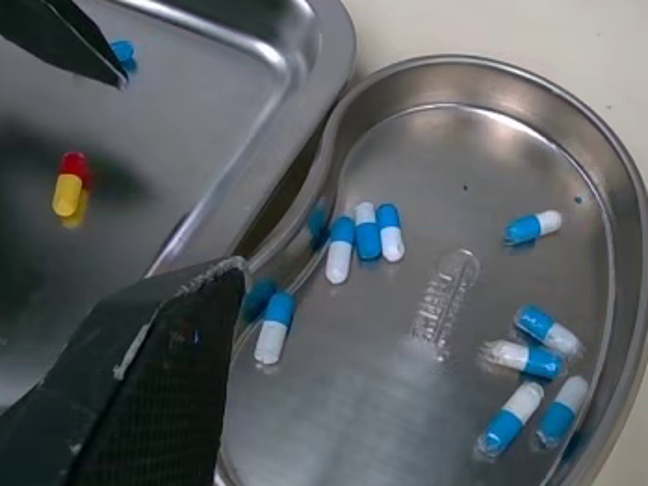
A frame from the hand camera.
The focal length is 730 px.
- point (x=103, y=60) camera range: 230 mm
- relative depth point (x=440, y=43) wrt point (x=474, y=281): 54 mm
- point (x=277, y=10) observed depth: 275 mm
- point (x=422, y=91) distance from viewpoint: 256 mm
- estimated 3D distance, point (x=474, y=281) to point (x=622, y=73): 117 mm
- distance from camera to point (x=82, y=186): 246 mm
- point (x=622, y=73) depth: 275 mm
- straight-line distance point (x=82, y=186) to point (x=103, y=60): 42 mm
